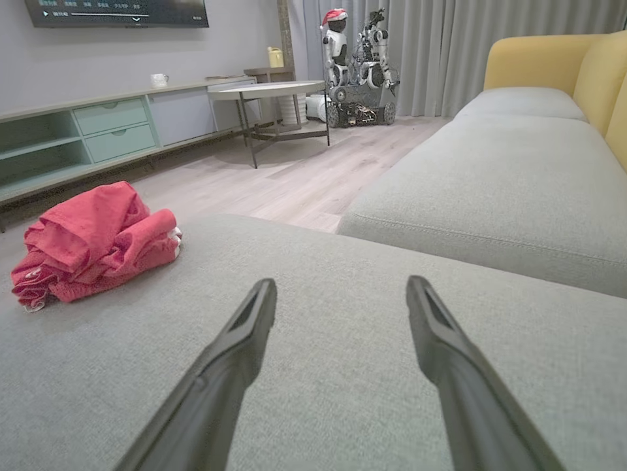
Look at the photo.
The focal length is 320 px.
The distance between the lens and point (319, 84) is 2.3 m.
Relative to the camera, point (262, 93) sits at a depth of 2.1 m.
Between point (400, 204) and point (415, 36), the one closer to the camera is point (400, 204).
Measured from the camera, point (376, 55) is 3.2 m away.
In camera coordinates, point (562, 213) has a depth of 0.5 m.
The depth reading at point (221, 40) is 3.0 m.
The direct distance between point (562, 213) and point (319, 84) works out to 2.1 m.
